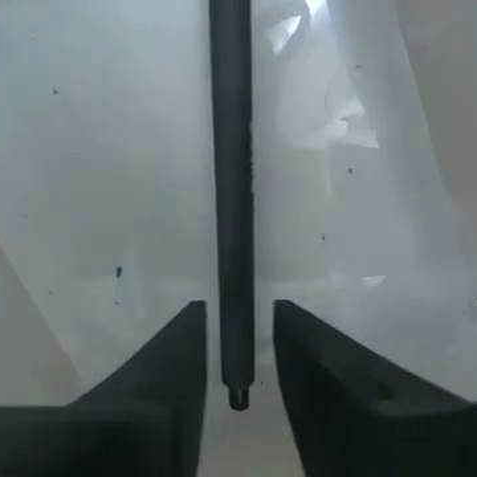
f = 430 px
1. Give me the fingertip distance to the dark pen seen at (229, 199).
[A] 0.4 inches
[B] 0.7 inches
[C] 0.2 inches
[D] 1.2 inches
D
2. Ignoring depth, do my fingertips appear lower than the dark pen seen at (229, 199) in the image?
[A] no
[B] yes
B
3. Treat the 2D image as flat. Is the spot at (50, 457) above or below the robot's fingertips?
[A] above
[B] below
B
